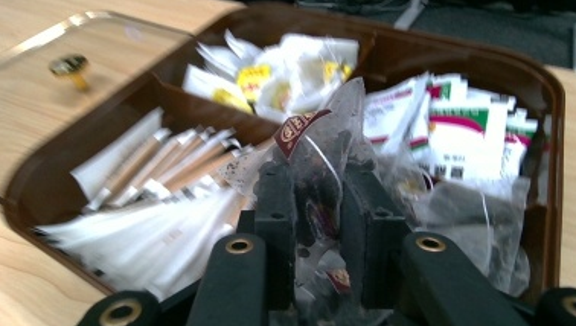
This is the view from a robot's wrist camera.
- Is the spot at pixel (x=38, y=195) farther from the camera than the spot at pixel (x=287, y=15), or is it the other way around? Answer in a sentence.
- In terms of distance to the camera, between the spot at pixel (x=38, y=195) and the spot at pixel (x=287, y=15) the larger belongs to the spot at pixel (x=287, y=15).
- What's the z-distance of the spot at pixel (x=115, y=200) from the camera? Answer in a sentence.
- The spot at pixel (x=115, y=200) lies at roughly 0.193 m from the camera.
- Work out how far the spot at pixel (x=169, y=180) is from the camera's viewpoint. Answer in a sentence.
- The spot at pixel (x=169, y=180) is at a depth of 0.196 m.
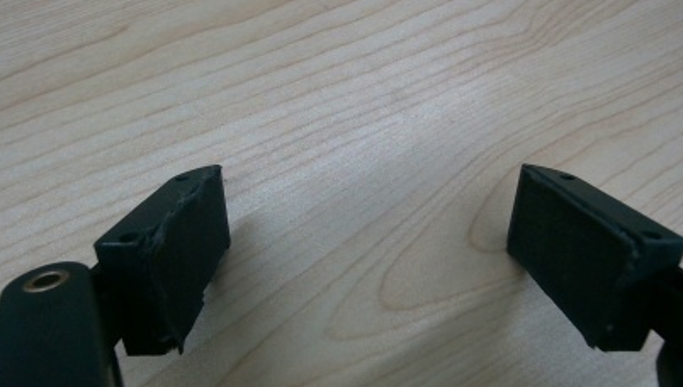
- What's the z-distance of the spot at pixel (x=186, y=162) from the camera? Answer in a sentence.
- The spot at pixel (x=186, y=162) lies at roughly 0.113 m from the camera.
- Work out how far the spot at pixel (x=576, y=31) is from the camera's viewpoint. Answer in a sentence.
- The spot at pixel (x=576, y=31) is at a depth of 0.139 m.
